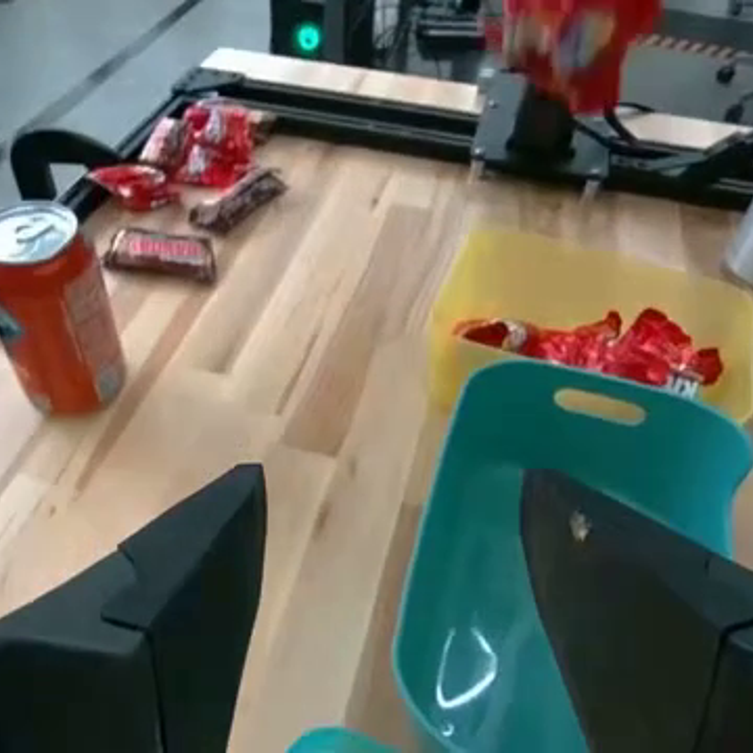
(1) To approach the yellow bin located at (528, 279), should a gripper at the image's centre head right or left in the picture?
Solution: Right
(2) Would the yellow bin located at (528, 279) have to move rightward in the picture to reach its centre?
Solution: No
